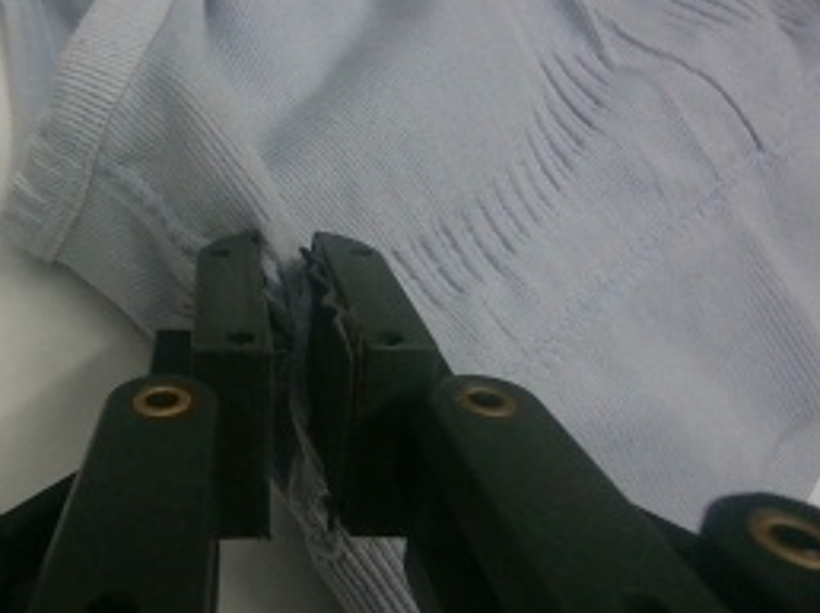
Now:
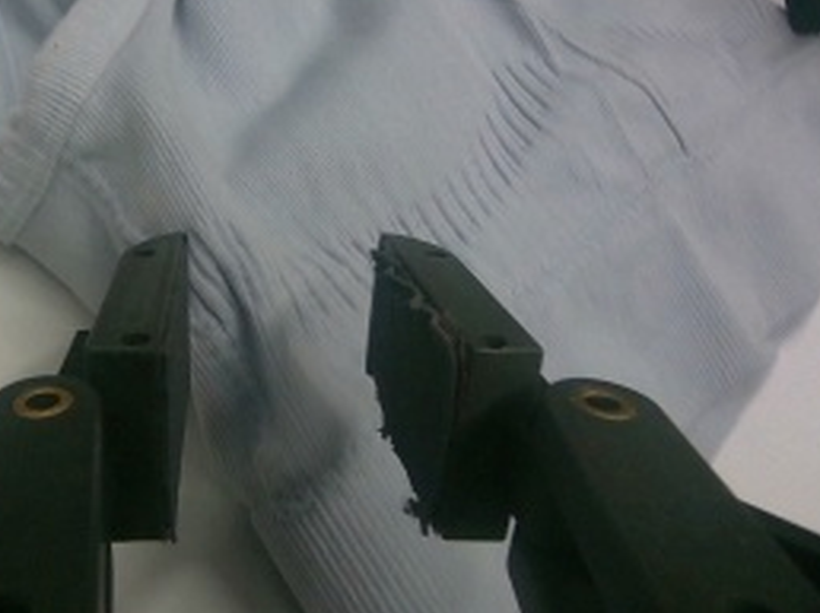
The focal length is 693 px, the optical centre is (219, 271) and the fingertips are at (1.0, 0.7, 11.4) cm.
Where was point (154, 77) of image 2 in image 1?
[192, 67]
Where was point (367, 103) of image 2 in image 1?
[409, 96]
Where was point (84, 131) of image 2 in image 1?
[121, 133]
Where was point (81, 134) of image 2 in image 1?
[118, 136]
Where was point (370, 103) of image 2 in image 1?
[412, 96]
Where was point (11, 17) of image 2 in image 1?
[55, 14]
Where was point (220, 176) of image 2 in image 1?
[263, 176]
